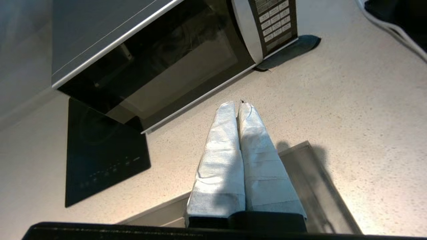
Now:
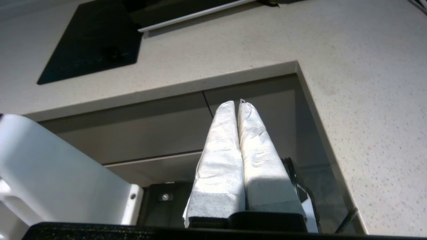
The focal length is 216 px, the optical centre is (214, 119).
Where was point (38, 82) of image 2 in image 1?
[65, 205]
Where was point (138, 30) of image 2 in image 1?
[141, 133]
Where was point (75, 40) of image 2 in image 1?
[82, 146]
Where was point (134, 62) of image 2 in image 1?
[149, 166]
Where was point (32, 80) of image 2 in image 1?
[60, 204]
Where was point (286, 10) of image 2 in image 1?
[279, 75]
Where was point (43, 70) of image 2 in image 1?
[65, 191]
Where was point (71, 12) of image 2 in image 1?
[64, 106]
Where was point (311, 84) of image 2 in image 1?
[329, 169]
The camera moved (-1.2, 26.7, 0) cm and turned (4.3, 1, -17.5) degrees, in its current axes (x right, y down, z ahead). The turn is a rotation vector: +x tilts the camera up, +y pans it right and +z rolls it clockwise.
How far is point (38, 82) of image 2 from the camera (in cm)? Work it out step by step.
Same point in image 1: (65, 205)
Lens distortion: small
Corrected for the turn = (65, 205) rotated by (-4.3, -1, 17.5) degrees = (33, 173)
Shift in y = 173 - 82 = 91 px
Pixels from centre = 173 - 119 = 54 px
Depth = (focal length · move down - pixels from centre · move ahead) / shift = (216 · 26.7 - 54 · 0) / 91 = (5767.2 - 0) / 91 = 5767.2 / 91 = 63.4 cm
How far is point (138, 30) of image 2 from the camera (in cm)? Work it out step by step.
Same point in image 1: (141, 133)
Lens distortion: small
Corrected for the turn = (141, 133) rotated by (-4.3, -1, 17.5) degrees = (133, 126)
Shift in y = 126 - 30 = 96 px
Pixels from centre = 126 - 119 = 7 px
Depth = (focal length · move down - pixels from centre · move ahead) / shift = (216 · 26.7 - 7 · 0) / 96 = (5767.2 - 0) / 96 = 5767.2 / 96 = 60.1 cm
